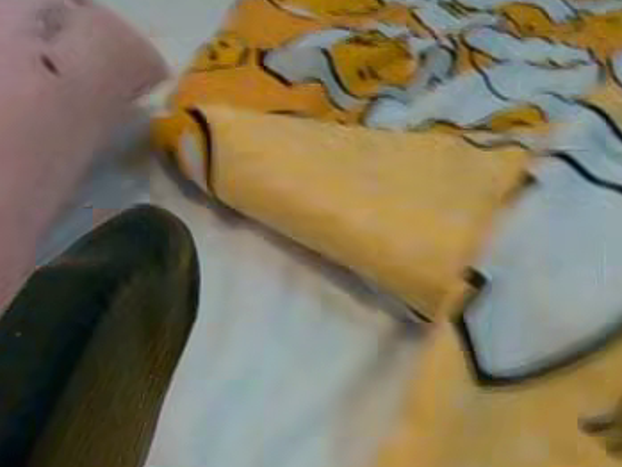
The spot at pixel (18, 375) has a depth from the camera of 6.5 centimetres.
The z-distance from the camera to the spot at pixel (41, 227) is 30.9 centimetres.
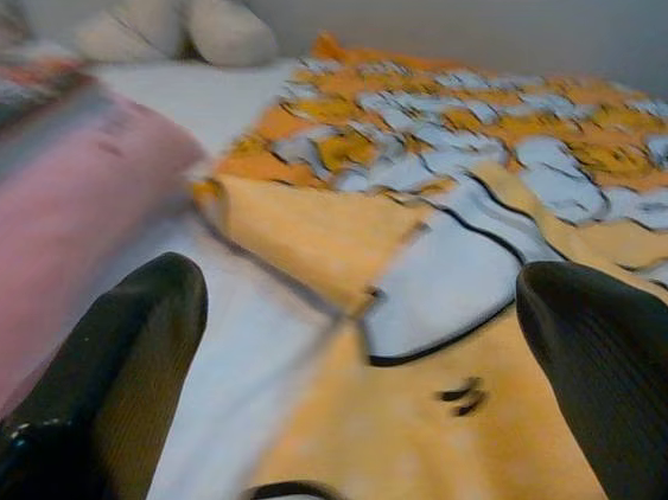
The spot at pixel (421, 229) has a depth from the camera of 31.2 centimetres.
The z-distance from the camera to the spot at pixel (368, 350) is 25.9 centimetres.
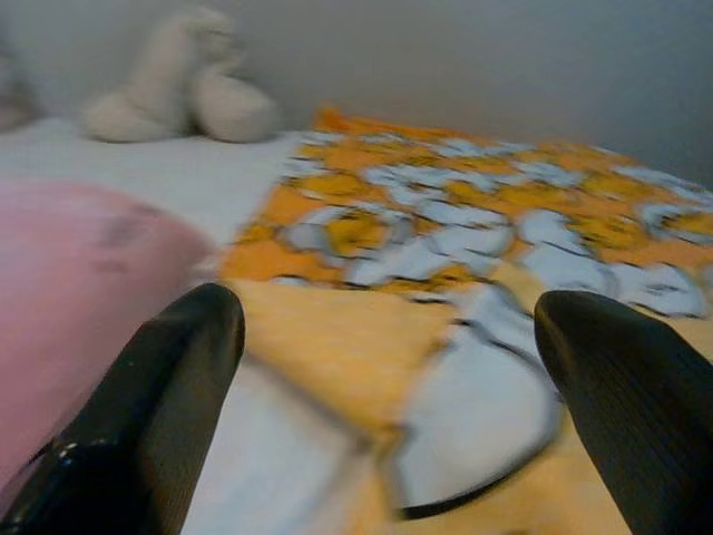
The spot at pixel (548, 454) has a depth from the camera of 22.3 centimetres.
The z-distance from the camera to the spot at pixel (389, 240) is 55.7 centimetres.
